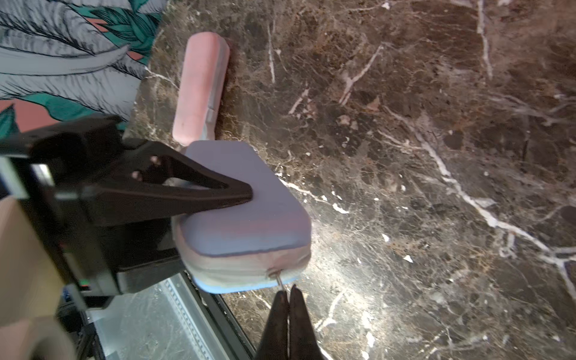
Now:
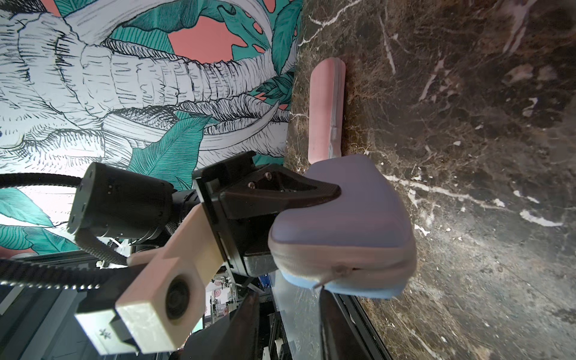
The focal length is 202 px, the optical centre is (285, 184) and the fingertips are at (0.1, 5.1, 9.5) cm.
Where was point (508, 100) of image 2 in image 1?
[337, 134]
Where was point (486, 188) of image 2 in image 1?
[319, 188]
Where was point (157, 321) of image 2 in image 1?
out of view
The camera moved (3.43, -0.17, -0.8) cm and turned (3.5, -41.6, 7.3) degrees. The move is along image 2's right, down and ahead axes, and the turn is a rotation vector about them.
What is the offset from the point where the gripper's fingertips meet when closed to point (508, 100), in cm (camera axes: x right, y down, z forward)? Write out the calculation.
Match in image 1: (337, 134)
Lens distortion: small
With the camera's turn undone = (337, 134) rotated by (-3.5, 41.6, -7.3) degrees = (564, 94)
Disparity in x = 564 − 508 = 56 px
Pixels from centre = 564 − 285 = 279 px
Depth = (focal length × move right − pixels from centre × move ahead) ÷ disparity = (202 × 3.43 − 279 × (-0.8)) ÷ 56 = (692.86 − (-223.2)) ÷ 56 = 916.06 ÷ 56 = 16.4 cm
Right of the camera ≈ 18.2 cm
Down from the camera ≈ -6.4 cm
Offset = (right, down, depth) − fingertips = (18.2, -6.4, 16.4) − (0.1, 5.1, 9.5) = (18.1, -11.5, 6.9) cm
Is that point where the fingertips would close? no
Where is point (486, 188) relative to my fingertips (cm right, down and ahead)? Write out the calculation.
Match in image 1: (319, 188)
Lens distortion: small
With the camera's turn undone = (319, 188) rotated by (-3.5, 41.6, -7.3) degrees = (537, 187)
Disparity in x = 537 − 486 = 51 px
Pixels from centre = 537 − 285 = 252 px
Depth = (focal length × move right − pixels from centre × move ahead) ÷ disparity = (202 × 3.43 − 252 × (-0.8)) ÷ 51 = (692.86 − (-201.6)) ÷ 51 = 894.46 ÷ 51 = 17.5 cm
Right of the camera = (x − centre x) × depth ÷ focal length = (486 − 285) × 17.5 ÷ 202 = 17.4 cm
Down from the camera = (y − centre y) × depth ÷ focal length = (188 − 184) × 17.5 ÷ 202 = 0.3 cm
Offset = (right, down, depth) − fingertips = (17.4, 0.3, 17.5) − (0.1, 5.1, 9.5) = (17.3, -4.8, 8.0) cm
Is that point where the fingertips would close? no
